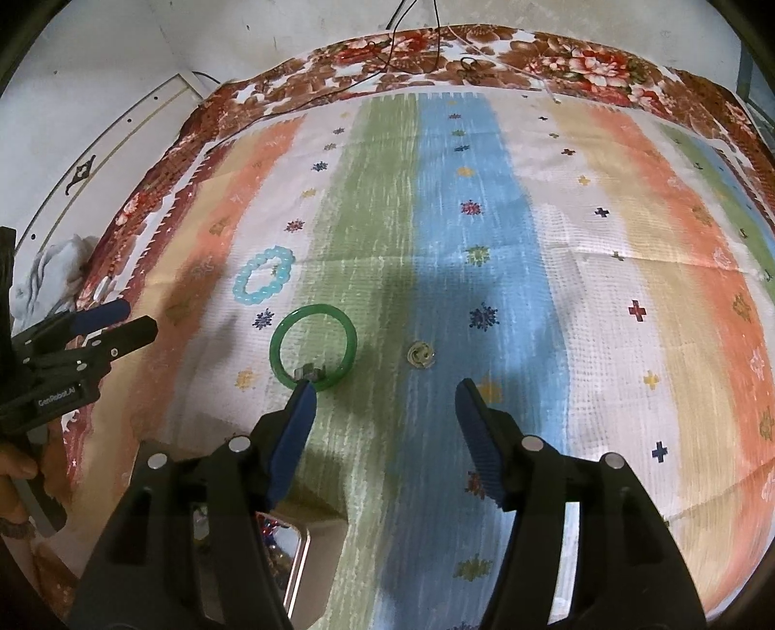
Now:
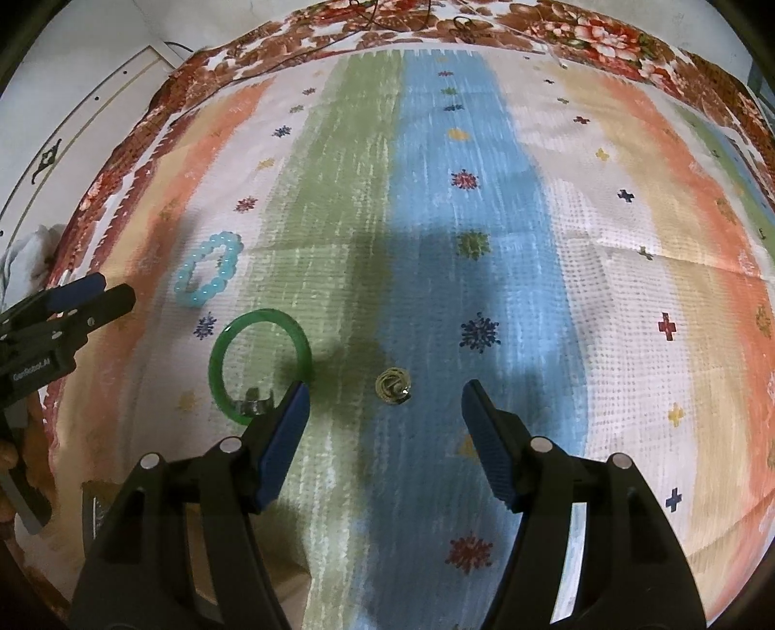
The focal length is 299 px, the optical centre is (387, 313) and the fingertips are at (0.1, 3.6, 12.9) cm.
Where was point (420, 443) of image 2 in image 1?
[442, 397]
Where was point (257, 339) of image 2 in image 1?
[312, 326]
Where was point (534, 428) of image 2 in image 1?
[527, 382]
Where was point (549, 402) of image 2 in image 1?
[538, 363]
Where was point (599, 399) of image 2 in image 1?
[578, 361]
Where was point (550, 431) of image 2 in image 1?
[540, 383]
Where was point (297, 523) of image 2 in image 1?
[340, 471]
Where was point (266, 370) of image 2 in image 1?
[319, 349]
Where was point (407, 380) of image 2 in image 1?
[431, 350]
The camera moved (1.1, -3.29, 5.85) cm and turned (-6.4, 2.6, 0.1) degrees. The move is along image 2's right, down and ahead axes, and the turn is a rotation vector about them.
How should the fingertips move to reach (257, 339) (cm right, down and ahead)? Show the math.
Match in image 1: (312, 326)
Lens distortion: small
Without the rotation = (312, 326) rotated by (6.4, -2.6, -0.1) degrees = (297, 293)
Parallax in y = 293 − 339 = -46 px
Pixels from centre = 293 − 313 = -20 px
Depth = (focal length × move down − pixels from centre × move ahead) ÷ parallax = (299 × (-3.29) − (-20) × 5.85) ÷ (-46) = (-983.71 − (-117)) ÷ (-46) = -866.71 ÷ (-46) = 18.8 cm
Right of the camera ≈ -8.8 cm
Down from the camera ≈ 1.7 cm
Offset = (right, down, depth) − fingertips = (-8.8, 1.7, 18.8) − (0.1, 3.6, 12.9) = (-8.9, -1.9, 5.9) cm
Is that point where the fingertips would close? no
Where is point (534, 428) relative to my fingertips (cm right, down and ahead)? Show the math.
Match in image 1: (527, 382)
Lens distortion: too large to triangulate
Depth by eye ≈ 13.1 cm
Right of the camera ≈ 7.5 cm
Down from the camera ≈ 5.9 cm
Offset = (right, down, depth) − fingertips = (7.5, 5.9, 13.1) − (0.1, 3.6, 12.9) = (7.4, 2.3, 0.2) cm
Is that point where the fingertips would close? no
